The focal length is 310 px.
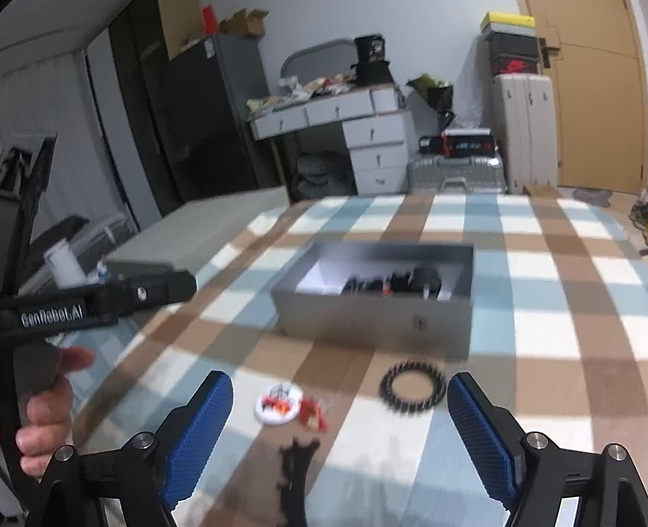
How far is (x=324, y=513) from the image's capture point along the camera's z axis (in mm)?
152

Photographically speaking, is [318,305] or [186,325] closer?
[318,305]

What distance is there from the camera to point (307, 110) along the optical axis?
65.73 inches

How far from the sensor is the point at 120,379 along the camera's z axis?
316 millimetres

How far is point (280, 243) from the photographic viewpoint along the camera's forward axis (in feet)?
1.846

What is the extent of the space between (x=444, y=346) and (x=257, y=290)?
27.3 cm

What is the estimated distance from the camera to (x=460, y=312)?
21.4 cm

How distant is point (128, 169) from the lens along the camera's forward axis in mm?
2608

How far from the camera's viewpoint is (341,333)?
0.916 ft

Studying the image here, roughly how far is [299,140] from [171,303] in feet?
7.631

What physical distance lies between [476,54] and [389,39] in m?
0.571

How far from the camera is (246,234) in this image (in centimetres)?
62.0

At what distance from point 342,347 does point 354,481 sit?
0.448 feet

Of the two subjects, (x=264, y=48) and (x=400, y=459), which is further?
(x=264, y=48)

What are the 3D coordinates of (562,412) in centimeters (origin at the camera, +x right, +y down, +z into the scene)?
(17.6, 10.7, 16.0)

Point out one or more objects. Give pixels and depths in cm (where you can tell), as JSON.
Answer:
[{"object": "small red trinket", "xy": [314, 411], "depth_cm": 21.0}, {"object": "round white badge", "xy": [279, 403], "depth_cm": 23.8}, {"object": "grey box", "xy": [384, 324], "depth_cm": 25.1}, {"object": "black beaded ring", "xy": [413, 388]}]

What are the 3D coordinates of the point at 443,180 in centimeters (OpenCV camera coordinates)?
(55.6, -40.0, 136.2)

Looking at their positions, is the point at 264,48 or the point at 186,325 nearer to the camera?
the point at 186,325
